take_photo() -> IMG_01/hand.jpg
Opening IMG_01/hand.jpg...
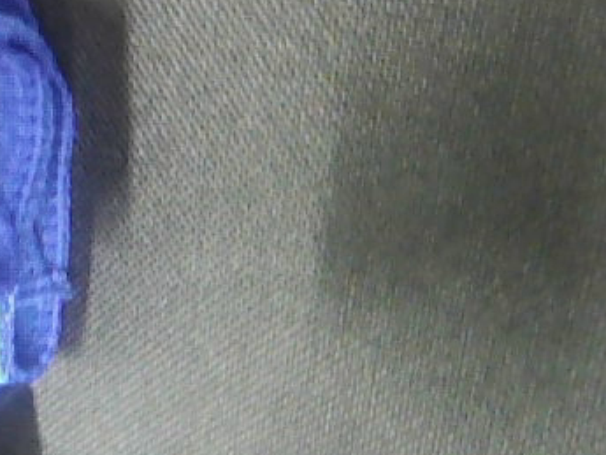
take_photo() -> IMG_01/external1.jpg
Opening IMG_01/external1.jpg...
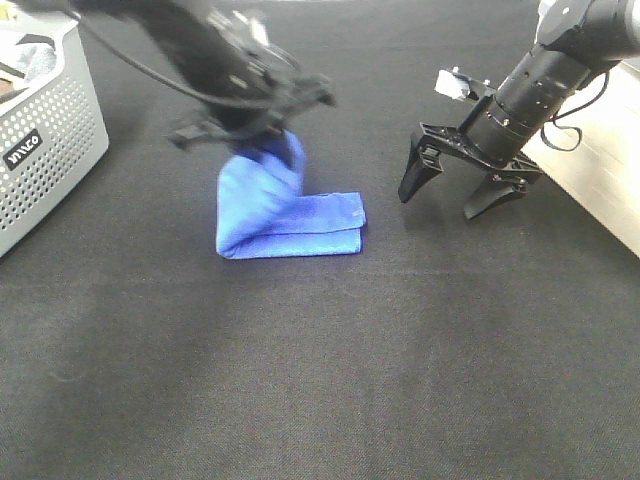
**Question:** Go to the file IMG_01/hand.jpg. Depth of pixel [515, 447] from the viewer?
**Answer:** 154 millimetres.

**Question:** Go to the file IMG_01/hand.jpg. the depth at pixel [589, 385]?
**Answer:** 145 millimetres.

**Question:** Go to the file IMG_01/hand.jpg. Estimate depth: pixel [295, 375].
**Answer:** 171 millimetres.

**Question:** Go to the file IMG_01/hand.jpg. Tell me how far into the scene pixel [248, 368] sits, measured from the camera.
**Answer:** 176 millimetres.

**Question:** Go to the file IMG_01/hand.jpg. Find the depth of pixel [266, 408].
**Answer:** 176 millimetres.

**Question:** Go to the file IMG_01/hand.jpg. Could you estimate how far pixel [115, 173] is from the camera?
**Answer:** 180 millimetres.

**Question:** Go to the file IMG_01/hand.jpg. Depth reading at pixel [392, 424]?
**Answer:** 163 millimetres.

